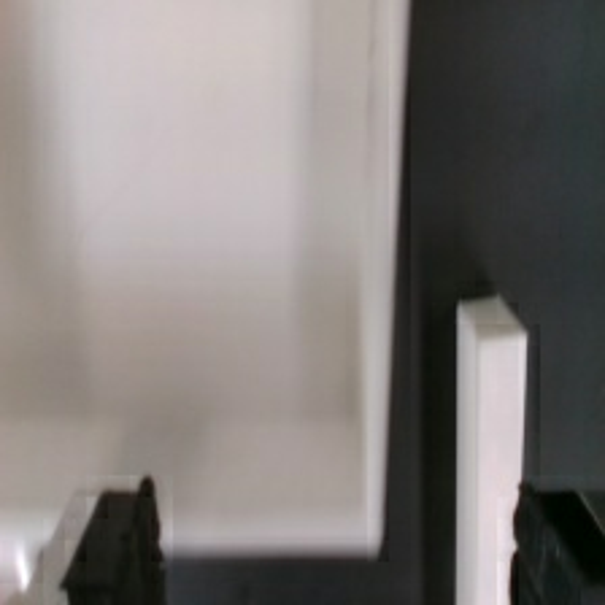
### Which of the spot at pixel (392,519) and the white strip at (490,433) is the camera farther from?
the spot at pixel (392,519)

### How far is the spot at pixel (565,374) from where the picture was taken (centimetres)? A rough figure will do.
22 centimetres

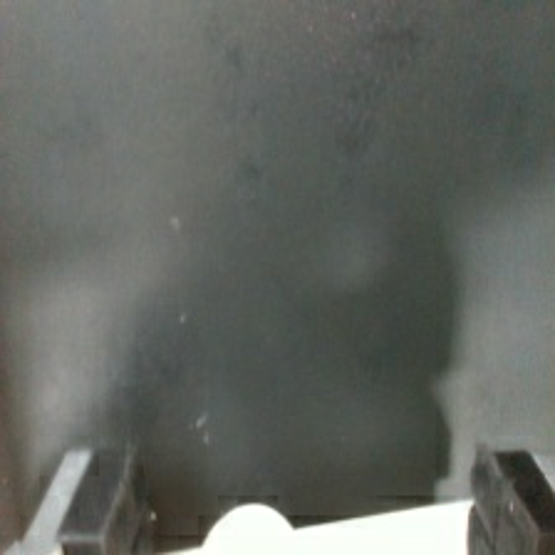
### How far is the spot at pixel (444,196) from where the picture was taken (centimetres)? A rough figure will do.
9 centimetres

